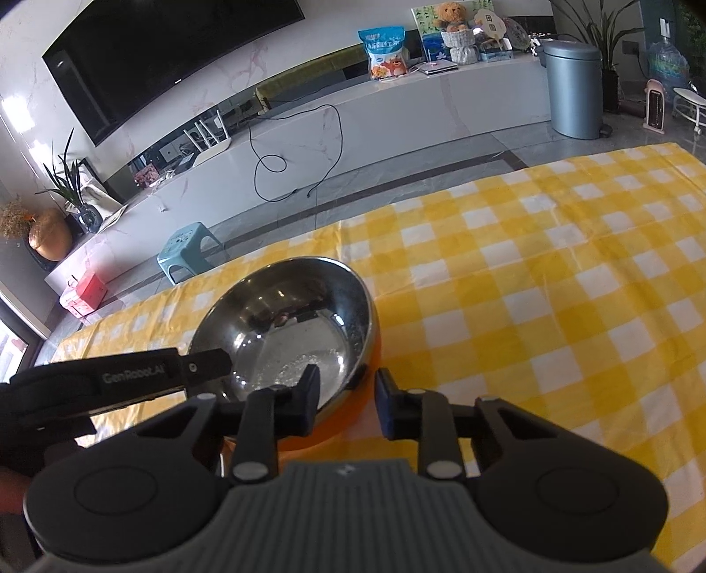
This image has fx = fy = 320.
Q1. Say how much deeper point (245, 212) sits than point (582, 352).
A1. Around 1.24 m, I think.

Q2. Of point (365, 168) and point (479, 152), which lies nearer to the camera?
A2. It's point (479, 152).

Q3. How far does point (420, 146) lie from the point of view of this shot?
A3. About 1.24 m.

